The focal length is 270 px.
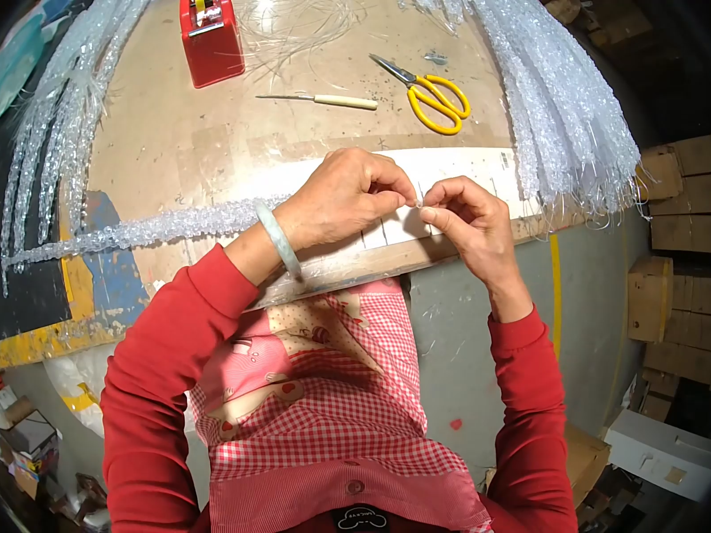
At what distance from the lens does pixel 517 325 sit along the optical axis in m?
0.263

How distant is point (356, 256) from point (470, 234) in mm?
128

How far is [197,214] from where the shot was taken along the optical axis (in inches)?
9.26

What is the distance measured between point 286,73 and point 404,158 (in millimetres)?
193

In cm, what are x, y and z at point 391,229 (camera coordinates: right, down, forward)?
(4.2, -4.4, 31.7)

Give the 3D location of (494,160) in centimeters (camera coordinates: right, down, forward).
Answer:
(21.2, -16.2, 35.7)

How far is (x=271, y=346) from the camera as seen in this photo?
35.6cm

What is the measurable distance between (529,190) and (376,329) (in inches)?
14.24

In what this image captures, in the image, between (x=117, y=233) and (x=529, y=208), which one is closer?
(x=117, y=233)

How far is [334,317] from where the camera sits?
476 mm

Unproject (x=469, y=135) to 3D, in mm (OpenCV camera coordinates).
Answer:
(170, -195, 347)

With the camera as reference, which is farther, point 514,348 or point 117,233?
point 514,348

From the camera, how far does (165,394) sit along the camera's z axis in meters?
0.172

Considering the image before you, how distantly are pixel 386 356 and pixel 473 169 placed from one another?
1.051 feet

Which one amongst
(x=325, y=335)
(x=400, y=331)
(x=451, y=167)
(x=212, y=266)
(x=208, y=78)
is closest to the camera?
(x=212, y=266)

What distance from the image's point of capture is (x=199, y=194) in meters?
0.265

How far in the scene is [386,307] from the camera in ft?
1.790

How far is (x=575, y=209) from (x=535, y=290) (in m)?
0.939

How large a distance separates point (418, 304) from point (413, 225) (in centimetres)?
79.3

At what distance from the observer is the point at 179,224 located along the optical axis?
0.232m

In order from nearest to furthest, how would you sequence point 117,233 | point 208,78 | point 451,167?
point 117,233 < point 208,78 < point 451,167

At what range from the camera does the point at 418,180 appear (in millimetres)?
331

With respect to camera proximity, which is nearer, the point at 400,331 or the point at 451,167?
the point at 451,167
